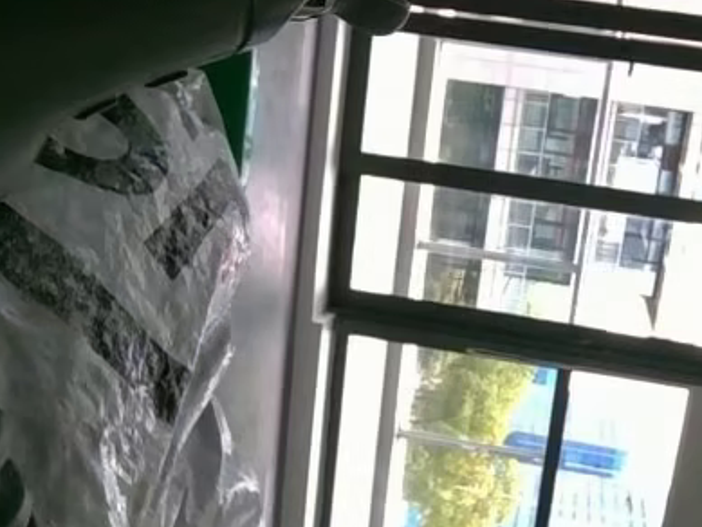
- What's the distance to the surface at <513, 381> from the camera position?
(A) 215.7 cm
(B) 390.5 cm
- A
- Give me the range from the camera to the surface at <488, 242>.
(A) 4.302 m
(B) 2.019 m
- B
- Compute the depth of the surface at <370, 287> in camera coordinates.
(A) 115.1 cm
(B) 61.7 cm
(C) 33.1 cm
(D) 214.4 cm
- D
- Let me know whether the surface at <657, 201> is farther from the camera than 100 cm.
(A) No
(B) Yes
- B
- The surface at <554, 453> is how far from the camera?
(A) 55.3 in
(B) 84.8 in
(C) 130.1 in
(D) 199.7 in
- B
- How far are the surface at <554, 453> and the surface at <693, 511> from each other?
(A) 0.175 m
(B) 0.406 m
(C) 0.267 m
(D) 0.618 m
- B
